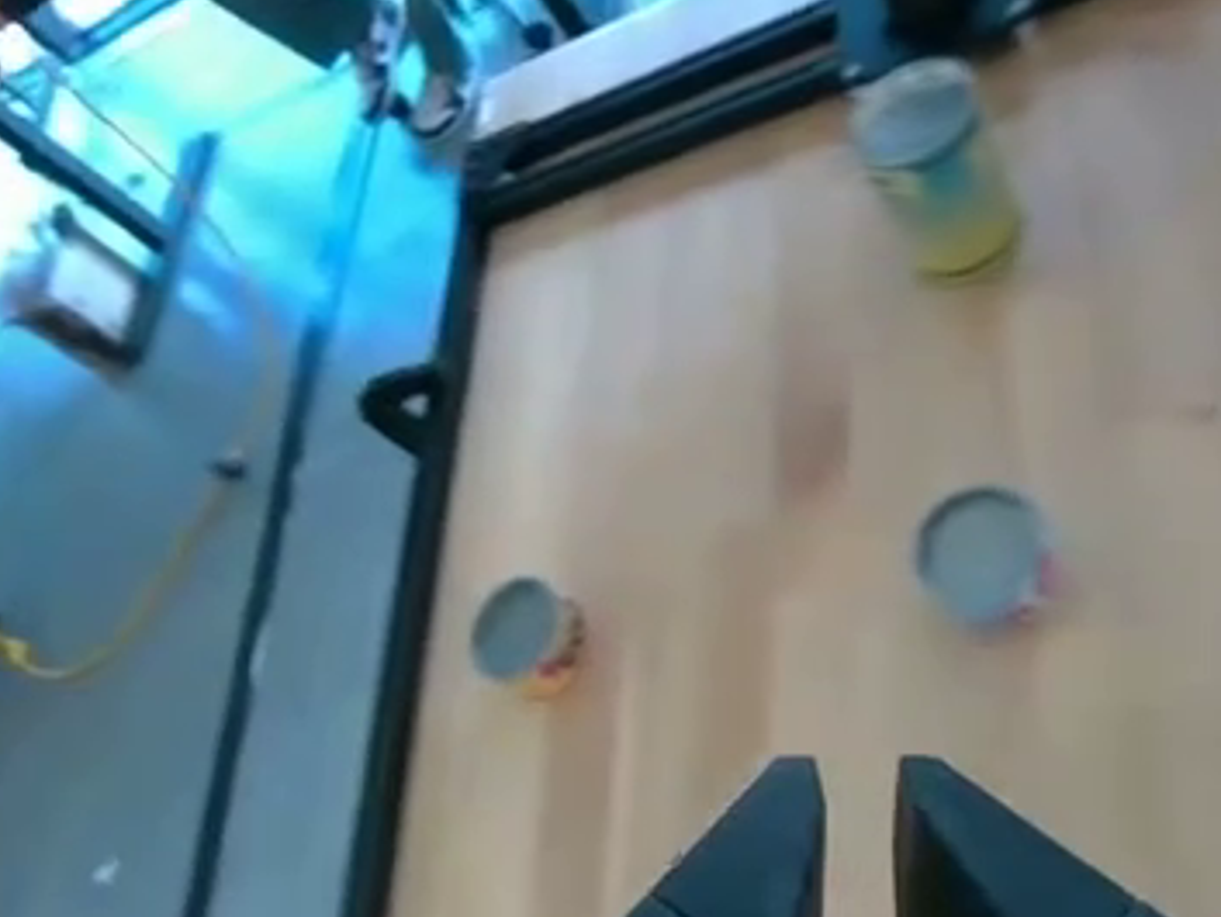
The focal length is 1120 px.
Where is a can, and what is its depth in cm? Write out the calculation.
Location: (925, 147)
Endpoints: (900, 71), (971, 273)
Size in pixels = √((971 − 900)² + (273 − 71)²) = 214 px
Actual size ≈ 11.3 cm
Depth = focal length × actual size ÷ size in pixels = 1120 × 11.3 ÷ 214 = 59.1 cm
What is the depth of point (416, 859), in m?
0.650
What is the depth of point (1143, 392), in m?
0.557
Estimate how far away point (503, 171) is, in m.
0.860
